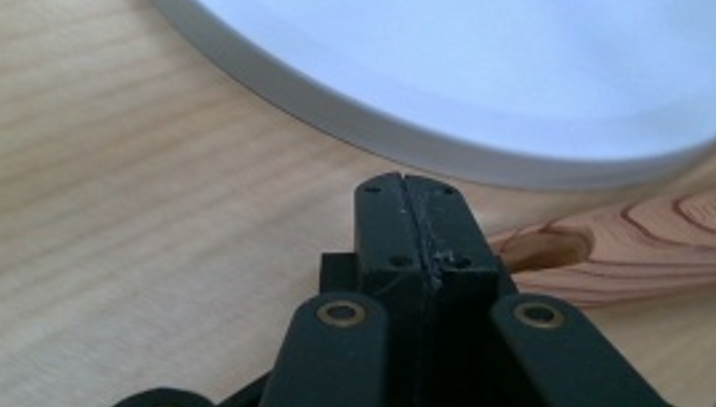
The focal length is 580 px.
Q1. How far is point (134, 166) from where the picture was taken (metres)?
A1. Roughly 0.108m from the viewpoint.

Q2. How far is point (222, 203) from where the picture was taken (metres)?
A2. Roughly 0.109m from the viewpoint.

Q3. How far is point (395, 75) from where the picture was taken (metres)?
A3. Roughly 0.122m from the viewpoint.

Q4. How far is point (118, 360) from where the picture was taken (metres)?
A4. Roughly 0.091m from the viewpoint.

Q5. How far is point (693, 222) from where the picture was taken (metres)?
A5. Roughly 0.125m from the viewpoint.

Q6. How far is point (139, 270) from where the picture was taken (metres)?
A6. Roughly 0.099m from the viewpoint.

